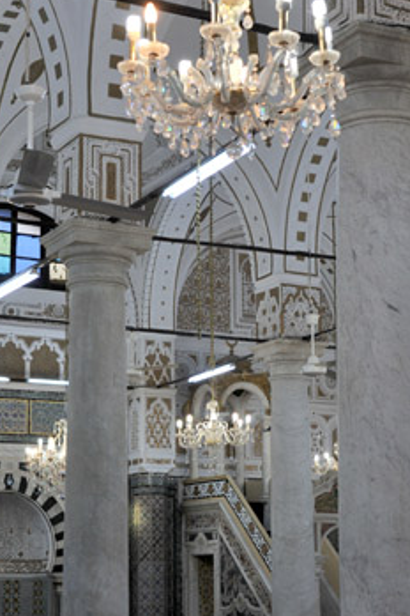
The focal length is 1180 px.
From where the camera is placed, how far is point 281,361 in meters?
11.7

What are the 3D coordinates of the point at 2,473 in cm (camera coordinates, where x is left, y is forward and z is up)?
(253, 1474, -207)

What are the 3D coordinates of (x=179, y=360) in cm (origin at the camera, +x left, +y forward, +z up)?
(36, 1676, -74)

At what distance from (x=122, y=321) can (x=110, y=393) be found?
487 millimetres

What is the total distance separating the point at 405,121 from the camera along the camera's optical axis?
482 cm

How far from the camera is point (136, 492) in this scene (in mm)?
15530

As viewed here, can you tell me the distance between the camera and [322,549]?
1653 centimetres

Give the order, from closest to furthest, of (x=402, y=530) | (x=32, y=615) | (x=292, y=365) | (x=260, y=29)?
(x=402, y=530), (x=260, y=29), (x=292, y=365), (x=32, y=615)

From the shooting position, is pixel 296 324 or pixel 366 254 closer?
pixel 366 254

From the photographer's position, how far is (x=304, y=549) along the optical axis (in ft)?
37.6

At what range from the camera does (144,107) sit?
4.53m

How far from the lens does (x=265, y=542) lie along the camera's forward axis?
14.4m

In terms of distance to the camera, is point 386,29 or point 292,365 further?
point 292,365

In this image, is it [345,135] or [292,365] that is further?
[292,365]

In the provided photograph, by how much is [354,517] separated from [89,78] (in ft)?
14.6

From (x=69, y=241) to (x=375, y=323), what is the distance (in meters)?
3.43

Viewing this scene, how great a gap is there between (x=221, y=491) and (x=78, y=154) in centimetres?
804

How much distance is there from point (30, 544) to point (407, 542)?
11.5 m

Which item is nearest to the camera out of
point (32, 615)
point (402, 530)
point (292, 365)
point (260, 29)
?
point (402, 530)

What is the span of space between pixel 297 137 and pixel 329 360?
233 inches

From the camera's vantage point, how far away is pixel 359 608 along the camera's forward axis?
435 centimetres

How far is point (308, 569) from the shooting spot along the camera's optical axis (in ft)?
37.5

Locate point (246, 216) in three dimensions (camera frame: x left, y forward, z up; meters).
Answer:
(-0.44, 12.50, 0.96)
